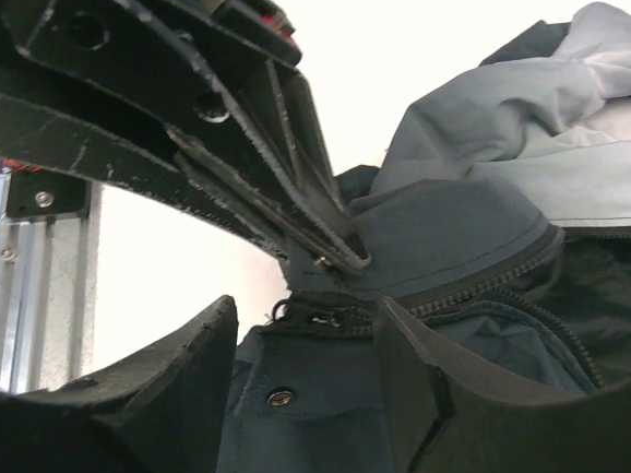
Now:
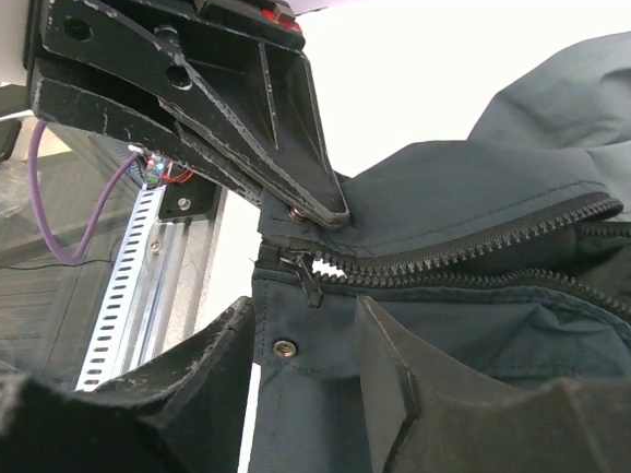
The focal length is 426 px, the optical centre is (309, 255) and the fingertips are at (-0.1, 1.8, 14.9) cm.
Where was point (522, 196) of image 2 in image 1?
[517, 232]
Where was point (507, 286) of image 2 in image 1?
[468, 305]
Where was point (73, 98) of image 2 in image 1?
[40, 125]
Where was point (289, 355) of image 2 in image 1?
[284, 403]
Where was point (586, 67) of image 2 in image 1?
[486, 92]
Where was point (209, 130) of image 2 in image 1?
[234, 171]
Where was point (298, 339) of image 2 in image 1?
[297, 386]
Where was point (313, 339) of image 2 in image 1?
[314, 384]
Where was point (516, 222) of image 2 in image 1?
[515, 257]
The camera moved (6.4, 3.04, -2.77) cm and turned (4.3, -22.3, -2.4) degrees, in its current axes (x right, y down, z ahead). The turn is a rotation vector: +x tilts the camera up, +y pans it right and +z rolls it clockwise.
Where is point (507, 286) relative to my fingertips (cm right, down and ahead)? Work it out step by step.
In image 1: (468, 305)
Lens distortion: small
Corrected for the turn = (468, 305) rotated by (-4.3, 22.3, 2.4) degrees = (704, 370)
Parallax in x = 704 - 507 = 197 px
Pixels from centre = 704 - 309 = 395 px
Depth = (focal length * move right - pixels from centre * move ahead) / parallax = (426 * 6.4 - 395 * (-2.77)) / 197 = (2726.4 - (-1094.15)) / 197 = 3820.55 / 197 = 19.4 cm
Right of the camera = (x - centre x) * depth / focal length = (507 - 309) * 19.4 / 426 = 9.0 cm
Down from the camera = (y - centre y) * depth / focal length = (286 - 255) * 19.4 / 426 = 1.4 cm
Offset = (right, down, depth) - fingertips = (9.0, 1.4, 19.4) - (-0.1, 1.8, 14.9) = (9.1, -0.4, 4.5) cm
Would the fingertips close on that exact spot? no
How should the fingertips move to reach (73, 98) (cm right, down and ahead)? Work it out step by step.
In image 1: (40, 125)
Lens distortion: small
Corrected for the turn = (40, 125) rotated by (-4.3, 22.3, 2.4) degrees = (241, 169)
Parallax in x = 241 - 73 = 168 px
Pixels from centre = 241 - 309 = -68 px
Depth = (focal length * move right - pixels from centre * move ahead) / parallax = (426 * 6.4 - (-68) * (-2.77)) / 168 = (2726.4 - 188.36) / 168 = 2538.04 / 168 = 15.1 cm
Right of the camera = (x - centre x) * depth / focal length = (73 - 309) * 15.1 / 426 = -8.4 cm
Down from the camera = (y - centre y) * depth / focal length = (98 - 255) * 15.1 / 426 = -5.6 cm
Offset = (right, down, depth) - fingertips = (-8.4, -5.6, 15.1) - (-0.1, 1.8, 14.9) = (-8.3, -7.4, 0.2) cm
Would the fingertips close on that exact spot? no
